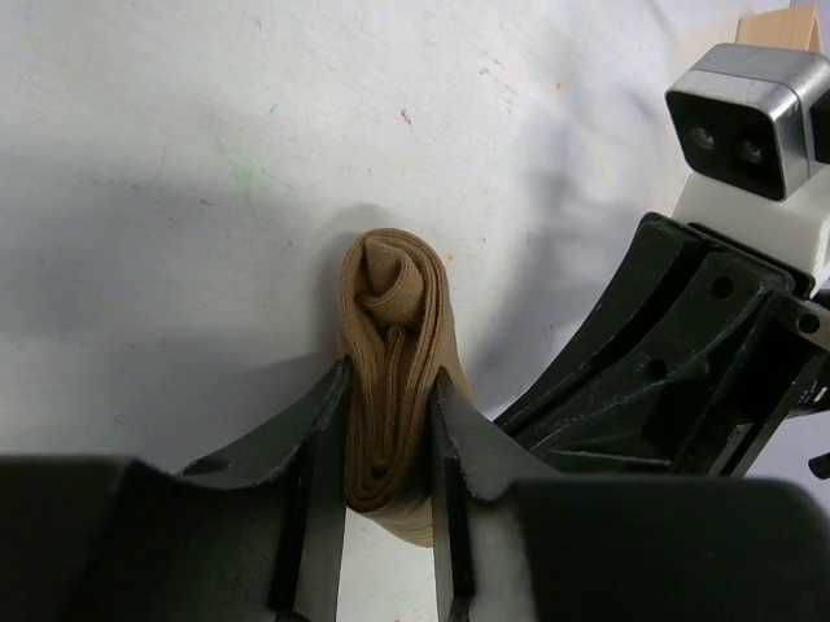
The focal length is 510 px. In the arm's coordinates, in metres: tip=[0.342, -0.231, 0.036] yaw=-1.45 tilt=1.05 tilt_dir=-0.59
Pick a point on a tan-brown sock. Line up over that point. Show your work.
Tan-brown sock: at (398, 329)
Going straight down, the gripper lands at: (338, 359)
Offset right in the image: about 0.001 m
Offset up in the image: about 0.013 m
Image right, in the arm's axes = (cos(yaw), sin(yaw)) = (cos(-1.45), sin(-1.45)) = (0.121, -0.993)
Image up, in the arm's axes = (-sin(yaw), cos(yaw)) = (0.993, 0.121)
Move = offset right * image right + offset up * image up = 0.001 * (0.121, -0.993) + 0.013 * (0.993, 0.121) = (0.013, 0.001) m
Goal = tip + move = (0.342, -0.231) + (0.013, 0.001) = (0.355, -0.230) m
Distance to move = sqrt(0.013^2 + 0.001^2) = 0.013 m
Lined up before the move (within 0.02 m)? 0.013 < 0.02, so yes
